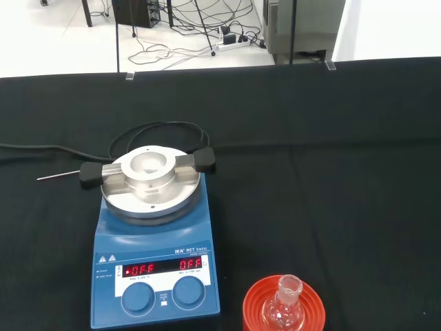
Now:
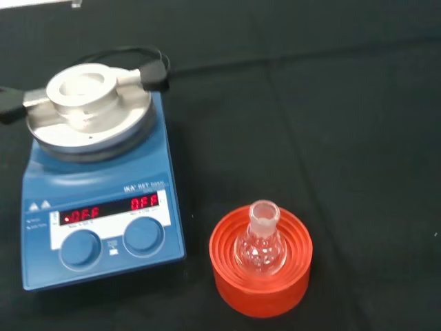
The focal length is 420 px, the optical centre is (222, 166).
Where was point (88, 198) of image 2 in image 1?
[146, 256]
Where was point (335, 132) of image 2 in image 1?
[347, 216]
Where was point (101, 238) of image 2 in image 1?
[155, 291]
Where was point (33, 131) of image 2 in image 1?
[107, 197]
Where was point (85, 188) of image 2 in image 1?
[143, 247]
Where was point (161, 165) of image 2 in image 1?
[205, 234]
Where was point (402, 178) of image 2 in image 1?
[400, 262]
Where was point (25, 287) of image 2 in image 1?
[91, 326]
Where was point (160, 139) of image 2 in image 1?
[204, 211]
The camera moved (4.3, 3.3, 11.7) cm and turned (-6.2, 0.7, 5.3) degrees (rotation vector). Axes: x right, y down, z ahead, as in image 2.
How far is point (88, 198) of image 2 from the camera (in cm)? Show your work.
In image 1: (146, 256)
Lens distortion: small
Corrected for the turn = (146, 256) rotated by (6.2, -0.7, -5.3) degrees = (149, 216)
Disparity in x = 149 - 88 = 61 px
Pixels from centre = 149 - 222 = -73 px
Depth = (focal length * move right - pixels from centre * move ahead) / disparity = (420 * 4.3 - (-73) * 11.7) / 61 = (1806 - (-854.1)) / 61 = 2660.1 / 61 = 43.6 cm
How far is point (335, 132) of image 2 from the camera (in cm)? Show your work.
In image 1: (347, 216)
Lens distortion: small
Corrected for the turn = (347, 216) rotated by (6.2, -0.7, -5.3) degrees = (343, 159)
Disparity in y = 159 - 132 = 27 px
Pixels from centre = 159 - 166 = -7 px
Depth = (focal length * move down - pixels from centre * move ahead) / disparity = (420 * 3.3 - (-7) * 11.7) / 27 = (1386 - (-81.9)) / 27 = 1467.9 / 27 = 54.4 cm
